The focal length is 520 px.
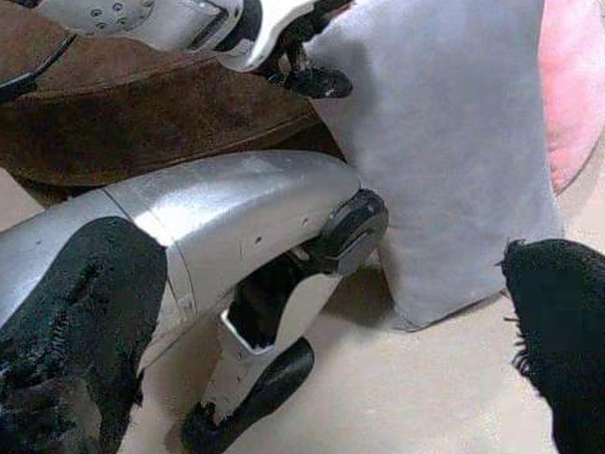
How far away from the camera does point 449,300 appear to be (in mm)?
620

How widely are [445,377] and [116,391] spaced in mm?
592

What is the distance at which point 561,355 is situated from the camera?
0.086 metres

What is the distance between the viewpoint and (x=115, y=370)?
7.7 centimetres

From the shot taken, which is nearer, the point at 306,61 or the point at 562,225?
the point at 306,61

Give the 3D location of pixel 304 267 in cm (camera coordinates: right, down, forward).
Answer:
(0.1, 3.6, 45.9)

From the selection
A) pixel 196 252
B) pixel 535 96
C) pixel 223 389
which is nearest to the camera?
pixel 196 252

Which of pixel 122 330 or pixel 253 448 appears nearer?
pixel 122 330

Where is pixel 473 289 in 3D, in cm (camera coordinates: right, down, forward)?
(20.1, 7.3, 61.4)

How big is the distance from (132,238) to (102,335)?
2.1 cm

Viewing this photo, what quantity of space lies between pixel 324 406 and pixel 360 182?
0.298m

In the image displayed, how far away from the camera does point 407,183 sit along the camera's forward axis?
49.0cm

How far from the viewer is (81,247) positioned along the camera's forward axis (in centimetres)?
8.2

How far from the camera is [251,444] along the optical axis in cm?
62.6

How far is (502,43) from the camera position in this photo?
441mm

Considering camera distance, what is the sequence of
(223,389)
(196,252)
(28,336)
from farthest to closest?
(223,389), (196,252), (28,336)

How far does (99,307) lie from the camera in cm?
7.4

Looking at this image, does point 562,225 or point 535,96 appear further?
point 562,225

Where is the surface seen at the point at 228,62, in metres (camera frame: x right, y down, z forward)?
(-0.055, -0.120, 0.374)

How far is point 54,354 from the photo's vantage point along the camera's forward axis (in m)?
0.064

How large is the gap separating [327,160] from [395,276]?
0.229 m

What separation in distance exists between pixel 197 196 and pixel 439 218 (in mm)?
281

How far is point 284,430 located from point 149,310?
22.74 inches
